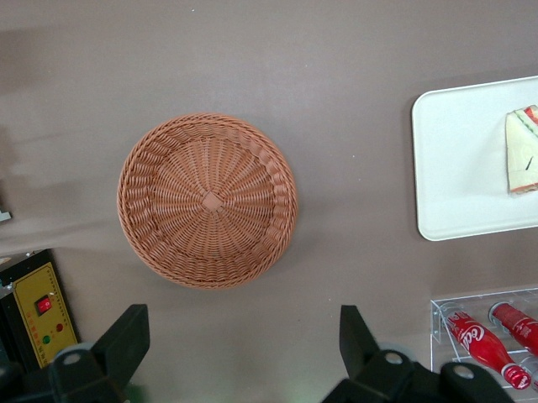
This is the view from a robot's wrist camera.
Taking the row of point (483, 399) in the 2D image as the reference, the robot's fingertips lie above it.
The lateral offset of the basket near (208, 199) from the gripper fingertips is 3.8 inches to the left.
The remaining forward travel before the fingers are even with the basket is 16.2 inches.
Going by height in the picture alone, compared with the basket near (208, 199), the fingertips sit lower.
